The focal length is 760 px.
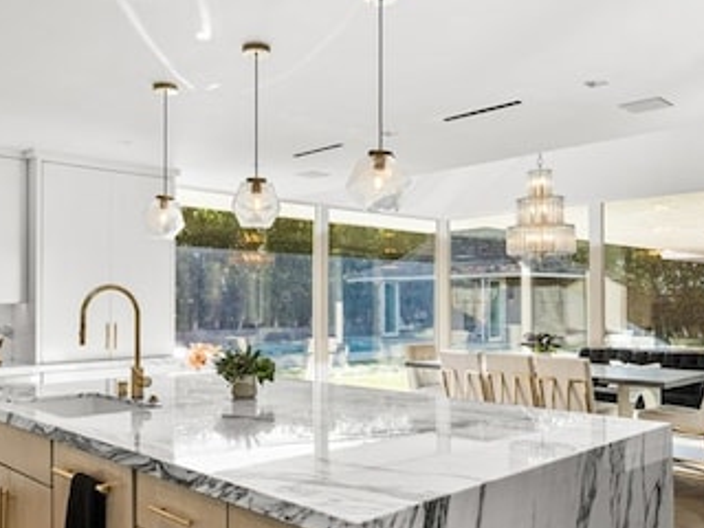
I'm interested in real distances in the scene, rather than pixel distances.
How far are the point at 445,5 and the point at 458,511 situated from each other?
6.93 ft

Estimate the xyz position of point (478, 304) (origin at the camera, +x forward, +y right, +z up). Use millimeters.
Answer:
(9389, 1560, -524)

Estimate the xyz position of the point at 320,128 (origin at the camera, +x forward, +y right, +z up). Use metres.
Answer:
(5.04, -0.21, 0.86)

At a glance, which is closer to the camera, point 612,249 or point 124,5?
point 124,5

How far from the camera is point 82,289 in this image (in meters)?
5.83

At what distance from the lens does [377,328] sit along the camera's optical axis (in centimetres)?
873

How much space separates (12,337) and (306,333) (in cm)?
304

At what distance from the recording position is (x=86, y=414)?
3.08m

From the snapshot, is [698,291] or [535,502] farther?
[698,291]

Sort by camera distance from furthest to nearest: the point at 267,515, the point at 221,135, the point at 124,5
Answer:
1. the point at 221,135
2. the point at 124,5
3. the point at 267,515

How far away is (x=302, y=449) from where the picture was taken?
2163 millimetres

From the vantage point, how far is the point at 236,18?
321cm

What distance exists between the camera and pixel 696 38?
11.2ft

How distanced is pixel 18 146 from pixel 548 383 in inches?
163

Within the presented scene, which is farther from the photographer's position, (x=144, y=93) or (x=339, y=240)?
(x=339, y=240)

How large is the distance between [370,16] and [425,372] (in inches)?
193

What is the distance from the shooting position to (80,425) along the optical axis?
8.50 feet

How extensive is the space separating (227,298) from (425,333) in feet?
9.98

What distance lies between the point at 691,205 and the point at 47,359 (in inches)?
239

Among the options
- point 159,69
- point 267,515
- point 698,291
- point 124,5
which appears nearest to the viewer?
point 267,515

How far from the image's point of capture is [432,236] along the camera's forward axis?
9.59m

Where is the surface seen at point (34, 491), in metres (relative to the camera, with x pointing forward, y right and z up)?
(2.74, -1.18, -0.85)

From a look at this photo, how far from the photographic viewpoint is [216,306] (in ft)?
23.4
